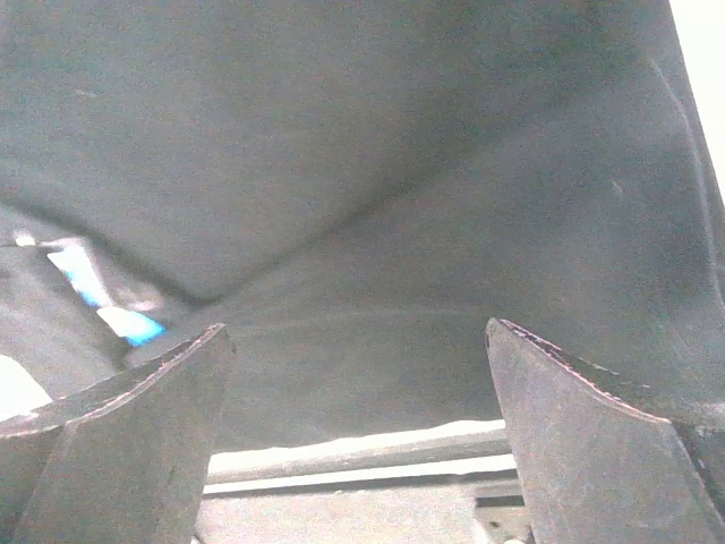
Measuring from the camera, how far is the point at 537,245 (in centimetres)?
17.7

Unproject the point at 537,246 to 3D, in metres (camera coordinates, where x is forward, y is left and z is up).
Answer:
(0.178, -0.070, 0.013)

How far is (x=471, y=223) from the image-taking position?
185mm

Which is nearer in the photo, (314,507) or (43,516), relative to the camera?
(43,516)

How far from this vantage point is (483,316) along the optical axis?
20.5 cm

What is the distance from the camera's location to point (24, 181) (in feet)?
1.002

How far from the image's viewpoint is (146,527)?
0.294ft

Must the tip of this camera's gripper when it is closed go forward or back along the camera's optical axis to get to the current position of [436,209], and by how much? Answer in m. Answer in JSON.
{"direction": "forward", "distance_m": 0.039}

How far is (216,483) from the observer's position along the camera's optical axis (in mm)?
430

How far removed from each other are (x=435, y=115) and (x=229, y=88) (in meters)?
0.097

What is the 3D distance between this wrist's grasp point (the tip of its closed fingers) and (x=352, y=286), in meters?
0.082

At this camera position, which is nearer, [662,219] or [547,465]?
[547,465]

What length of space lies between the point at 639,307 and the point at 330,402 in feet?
0.617

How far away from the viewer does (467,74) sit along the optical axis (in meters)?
0.157

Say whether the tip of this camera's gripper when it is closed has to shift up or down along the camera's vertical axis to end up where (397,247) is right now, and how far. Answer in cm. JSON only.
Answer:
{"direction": "up", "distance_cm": 3.2}

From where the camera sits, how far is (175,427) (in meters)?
0.103

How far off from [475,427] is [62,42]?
0.299 metres

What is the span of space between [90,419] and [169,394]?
28 millimetres

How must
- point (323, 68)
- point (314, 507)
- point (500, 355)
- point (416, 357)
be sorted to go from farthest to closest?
1. point (314, 507)
2. point (416, 357)
3. point (323, 68)
4. point (500, 355)

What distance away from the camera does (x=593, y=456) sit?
81 mm

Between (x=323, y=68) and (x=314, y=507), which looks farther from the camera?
(x=314, y=507)

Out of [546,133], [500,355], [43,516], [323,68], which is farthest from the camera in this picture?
[323,68]

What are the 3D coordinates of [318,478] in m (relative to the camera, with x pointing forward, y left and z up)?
(0.343, 0.035, -0.156)

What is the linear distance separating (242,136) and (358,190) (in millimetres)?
63

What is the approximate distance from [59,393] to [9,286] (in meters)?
0.152

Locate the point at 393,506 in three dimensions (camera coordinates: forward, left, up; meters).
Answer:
(0.319, -0.022, -0.165)

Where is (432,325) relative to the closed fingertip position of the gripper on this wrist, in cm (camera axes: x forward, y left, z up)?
(7.1, -3.5, -0.6)
